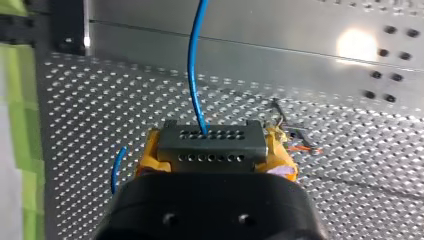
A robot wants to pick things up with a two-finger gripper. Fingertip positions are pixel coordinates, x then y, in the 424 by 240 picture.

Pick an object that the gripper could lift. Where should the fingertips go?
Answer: [[105, 161], [133, 178]]

